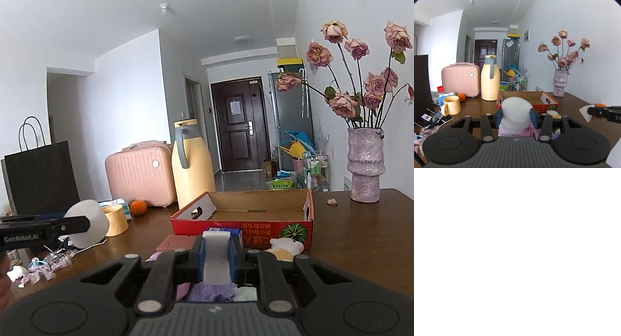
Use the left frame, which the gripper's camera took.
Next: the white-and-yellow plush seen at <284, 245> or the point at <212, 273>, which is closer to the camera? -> point at <212, 273>
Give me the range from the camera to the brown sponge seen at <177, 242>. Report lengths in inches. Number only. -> 18.2
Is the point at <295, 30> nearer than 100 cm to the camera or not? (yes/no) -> no
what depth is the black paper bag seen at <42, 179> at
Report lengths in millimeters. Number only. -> 563
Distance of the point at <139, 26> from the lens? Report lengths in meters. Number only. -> 2.562
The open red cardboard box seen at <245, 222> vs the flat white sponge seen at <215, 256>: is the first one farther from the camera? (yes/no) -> yes
